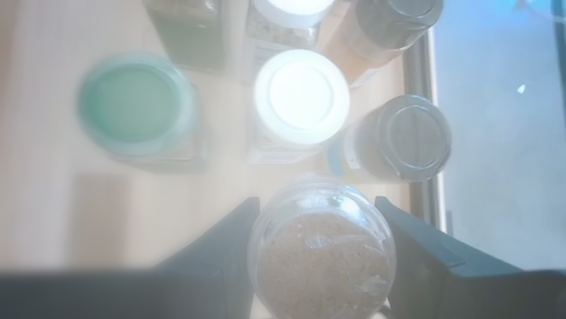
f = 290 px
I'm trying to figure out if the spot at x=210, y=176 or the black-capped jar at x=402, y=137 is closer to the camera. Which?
the black-capped jar at x=402, y=137
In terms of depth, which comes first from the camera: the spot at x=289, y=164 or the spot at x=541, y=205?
the spot at x=289, y=164
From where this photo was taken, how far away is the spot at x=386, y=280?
~7.2 cm
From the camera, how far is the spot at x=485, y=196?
~123.9 cm
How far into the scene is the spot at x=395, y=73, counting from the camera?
~31.4 cm
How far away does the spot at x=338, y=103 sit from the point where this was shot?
~13.0 cm
